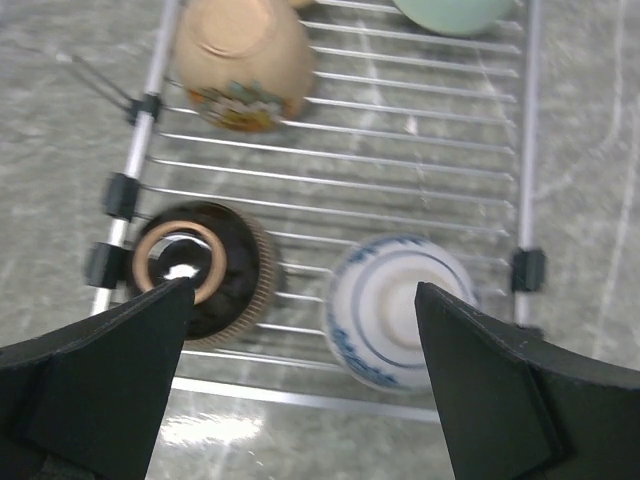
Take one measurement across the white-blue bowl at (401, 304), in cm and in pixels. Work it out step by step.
Actual span: about 10.8 cm
Edge pixels: (353, 376), (431, 242)
Span in pixels = sqrt((431 - 353)^2 + (376 - 242)^2) = 155 px
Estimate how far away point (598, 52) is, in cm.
38.7
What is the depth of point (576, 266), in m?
0.350
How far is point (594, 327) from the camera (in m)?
0.341
